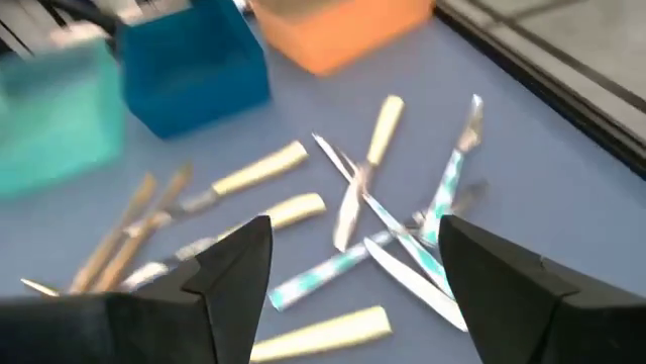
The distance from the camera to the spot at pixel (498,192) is 32.1 centimeters.
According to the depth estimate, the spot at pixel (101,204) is 38.4 centimeters from the camera.
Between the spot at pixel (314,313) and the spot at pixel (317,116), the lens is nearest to the spot at pixel (314,313).
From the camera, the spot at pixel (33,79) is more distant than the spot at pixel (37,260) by 20.3 centimeters.
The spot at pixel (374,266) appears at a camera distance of 29.1 centimeters.
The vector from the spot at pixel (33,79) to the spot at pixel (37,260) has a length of 37.5 centimeters.
